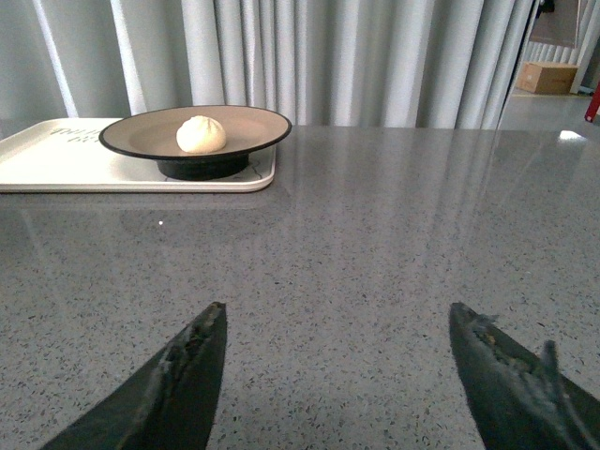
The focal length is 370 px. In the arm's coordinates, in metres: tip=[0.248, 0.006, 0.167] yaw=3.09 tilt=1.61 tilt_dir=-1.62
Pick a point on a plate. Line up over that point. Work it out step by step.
Plate: pixel (254, 126)
Spot straight below the gripper: below the picture
Error right in the picture ≈ -0.073 m
Error up in the picture ≈ 0.440 m
Picture right, in the arm's axes = (cos(yaw), sin(yaw)) = (cos(3.09), sin(3.09)) = (-0.999, 0.052)
Picture up, in the arm's axes = (-sin(yaw), cos(yaw)) = (-0.052, -0.999)
Move = error right × picture right + error up × picture up = -0.073 × (-0.999, 0.052) + 0.440 × (-0.052, -0.999) = (0.050, -0.443) m
New position = tip + move = (0.248, 0.006) + (0.050, -0.443) = (0.298, -0.437) m
Length of the move = √(0.050² + (-0.443)²) = 0.446 m
Lined up to begin with (within 0.02 m)? 0.446 ≥ 0.02, so no
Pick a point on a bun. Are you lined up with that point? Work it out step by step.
Bun: pixel (200, 134)
Spot straight below the gripper: below the picture
Error right in the picture ≈ -0.127 m
Error up in the picture ≈ 0.356 m
Picture right, in the arm's axes = (cos(yaw), sin(yaw)) = (cos(3.09), sin(3.09)) = (-0.999, 0.052)
Picture up, in the arm's axes = (-sin(yaw), cos(yaw)) = (-0.052, -0.999)
Move = error right × picture right + error up × picture up = -0.127 × (-0.999, 0.052) + 0.356 × (-0.052, -0.999) = (0.108, -0.362) m
New position = tip + move = (0.248, 0.006) + (0.108, -0.362) = (0.356, -0.356) m
Length of the move = √(0.108² + (-0.362)²) = 0.378 m
Lined up (within 0.02 m)? 0.378 ≥ 0.02, so no
